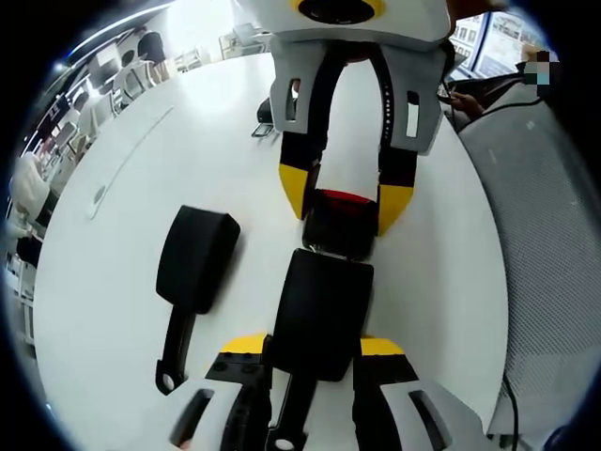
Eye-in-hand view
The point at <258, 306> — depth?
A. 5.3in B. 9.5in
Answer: A
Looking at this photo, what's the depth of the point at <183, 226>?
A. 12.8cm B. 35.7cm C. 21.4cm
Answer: A
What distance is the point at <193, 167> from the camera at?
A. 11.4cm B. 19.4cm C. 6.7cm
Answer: B
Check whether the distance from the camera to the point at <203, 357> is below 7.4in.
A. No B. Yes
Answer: B
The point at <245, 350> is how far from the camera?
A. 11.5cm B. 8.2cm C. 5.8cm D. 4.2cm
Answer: B
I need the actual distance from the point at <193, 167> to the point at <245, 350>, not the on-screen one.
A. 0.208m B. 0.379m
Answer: A
